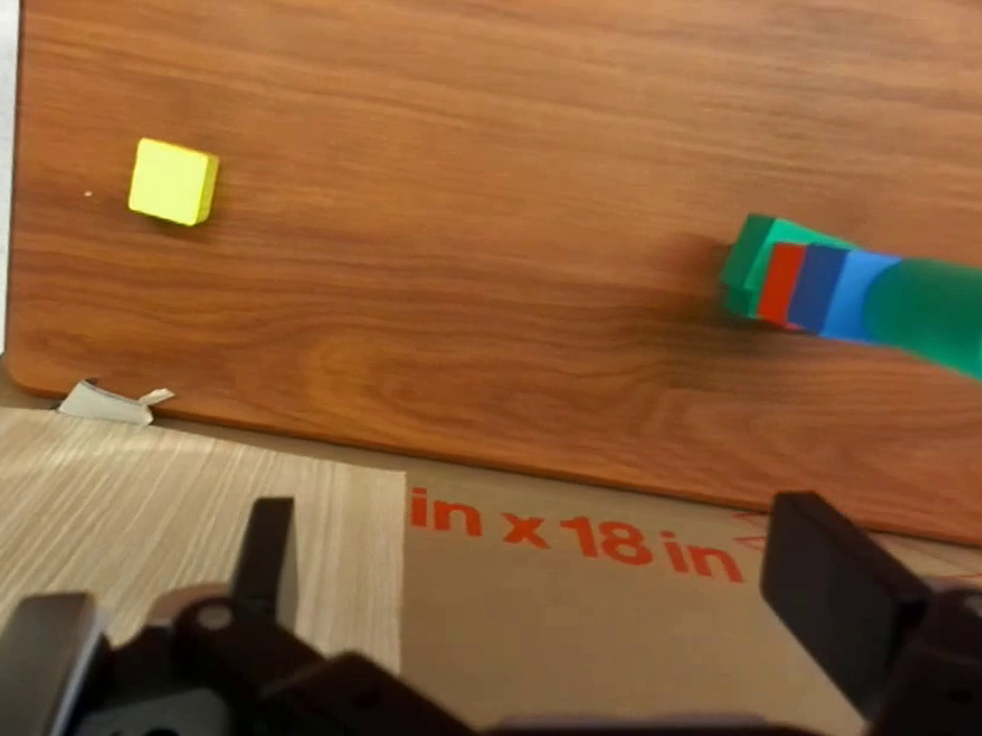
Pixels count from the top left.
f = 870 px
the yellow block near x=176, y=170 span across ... 3.5 cm
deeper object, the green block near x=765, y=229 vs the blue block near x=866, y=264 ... The green block
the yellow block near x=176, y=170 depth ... 37.4 cm
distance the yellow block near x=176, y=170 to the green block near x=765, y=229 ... 24.4 cm
